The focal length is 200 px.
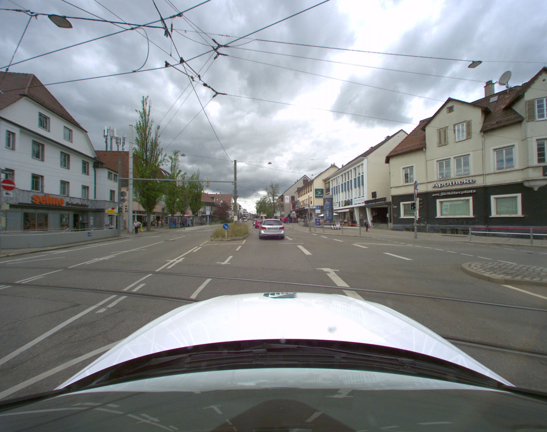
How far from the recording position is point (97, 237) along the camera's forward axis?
57.4 feet

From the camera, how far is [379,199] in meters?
25.9

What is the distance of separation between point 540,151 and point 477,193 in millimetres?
4382

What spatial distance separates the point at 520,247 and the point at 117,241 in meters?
25.0

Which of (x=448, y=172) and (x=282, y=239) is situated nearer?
(x=282, y=239)

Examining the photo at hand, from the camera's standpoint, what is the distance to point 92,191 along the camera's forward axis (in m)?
26.2

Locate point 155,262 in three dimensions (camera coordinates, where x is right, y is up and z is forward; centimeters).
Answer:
(-422, -162, 709)

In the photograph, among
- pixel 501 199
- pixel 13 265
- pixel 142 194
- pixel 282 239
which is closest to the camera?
pixel 13 265

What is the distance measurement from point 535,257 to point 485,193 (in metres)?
13.2

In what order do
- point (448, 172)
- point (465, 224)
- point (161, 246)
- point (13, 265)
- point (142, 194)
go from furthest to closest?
point (142, 194) → point (448, 172) → point (465, 224) → point (161, 246) → point (13, 265)

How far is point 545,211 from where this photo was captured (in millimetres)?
14864

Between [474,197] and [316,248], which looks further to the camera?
[474,197]

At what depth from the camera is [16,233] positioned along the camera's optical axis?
1402 centimetres

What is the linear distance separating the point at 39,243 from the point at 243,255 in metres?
13.8

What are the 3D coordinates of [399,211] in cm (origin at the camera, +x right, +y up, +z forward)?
(1395, 41, 2339)

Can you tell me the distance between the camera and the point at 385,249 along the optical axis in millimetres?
9140

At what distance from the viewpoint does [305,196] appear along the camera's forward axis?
54444mm

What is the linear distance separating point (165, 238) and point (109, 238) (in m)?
6.58

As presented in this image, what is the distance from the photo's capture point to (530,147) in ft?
49.7

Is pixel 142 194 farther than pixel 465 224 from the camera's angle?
Yes

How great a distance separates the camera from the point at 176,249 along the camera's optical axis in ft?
32.5

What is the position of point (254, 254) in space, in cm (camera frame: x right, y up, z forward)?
(-92, -158, 830)

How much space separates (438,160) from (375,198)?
971 centimetres
